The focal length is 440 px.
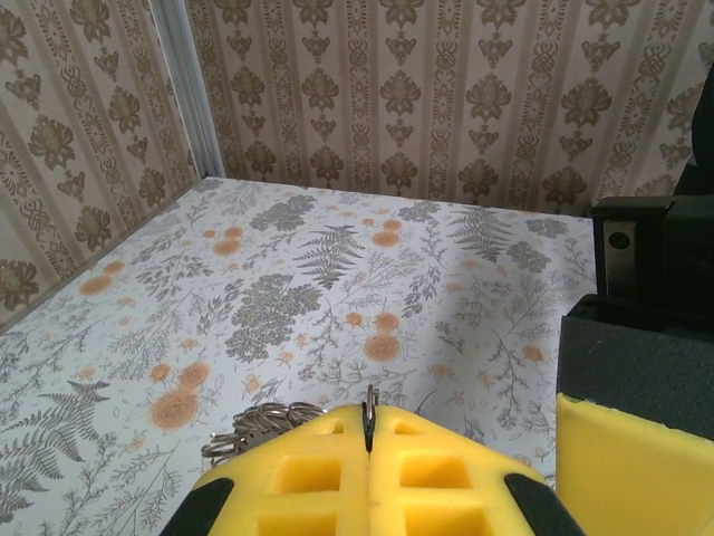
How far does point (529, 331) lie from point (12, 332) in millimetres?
615

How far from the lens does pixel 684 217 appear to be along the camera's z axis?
115 millimetres

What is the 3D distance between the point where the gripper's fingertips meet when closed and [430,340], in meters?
0.404

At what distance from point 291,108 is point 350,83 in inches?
4.93

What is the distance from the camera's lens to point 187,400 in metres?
0.435

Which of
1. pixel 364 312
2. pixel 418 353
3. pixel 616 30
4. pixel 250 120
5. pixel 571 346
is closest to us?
pixel 571 346

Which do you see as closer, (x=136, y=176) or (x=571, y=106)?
(x=571, y=106)

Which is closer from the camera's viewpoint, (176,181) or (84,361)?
(84,361)

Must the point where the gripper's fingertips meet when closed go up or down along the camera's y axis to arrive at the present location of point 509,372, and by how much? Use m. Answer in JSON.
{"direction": "down", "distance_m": 0.073}

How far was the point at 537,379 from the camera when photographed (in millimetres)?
438

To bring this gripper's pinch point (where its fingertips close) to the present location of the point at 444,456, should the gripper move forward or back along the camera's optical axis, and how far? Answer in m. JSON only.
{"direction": "back", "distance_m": 0.023}

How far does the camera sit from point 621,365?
102 mm

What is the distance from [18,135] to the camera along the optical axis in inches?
21.54

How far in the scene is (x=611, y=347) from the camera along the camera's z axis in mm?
108

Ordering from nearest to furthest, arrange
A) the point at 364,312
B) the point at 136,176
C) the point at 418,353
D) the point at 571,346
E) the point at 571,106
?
the point at 571,346
the point at 418,353
the point at 364,312
the point at 571,106
the point at 136,176

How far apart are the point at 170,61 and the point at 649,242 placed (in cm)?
84.5

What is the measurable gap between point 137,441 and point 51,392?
0.129 m

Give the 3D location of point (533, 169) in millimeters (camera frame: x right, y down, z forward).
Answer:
(286, -164, 715)

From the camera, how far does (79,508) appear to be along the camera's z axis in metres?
0.353

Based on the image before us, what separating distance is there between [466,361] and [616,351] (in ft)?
1.201

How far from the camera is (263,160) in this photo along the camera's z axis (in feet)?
2.849

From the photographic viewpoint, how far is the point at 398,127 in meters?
0.743

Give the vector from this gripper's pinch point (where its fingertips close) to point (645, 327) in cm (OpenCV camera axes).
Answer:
(8.2, -1.7, 3.3)

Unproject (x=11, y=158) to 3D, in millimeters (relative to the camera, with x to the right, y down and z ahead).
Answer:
(-440, -139, 542)

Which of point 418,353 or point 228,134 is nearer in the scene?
point 418,353

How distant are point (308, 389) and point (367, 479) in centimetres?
39.2

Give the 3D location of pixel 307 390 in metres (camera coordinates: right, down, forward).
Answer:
(-0.054, 0.123, 0.439)
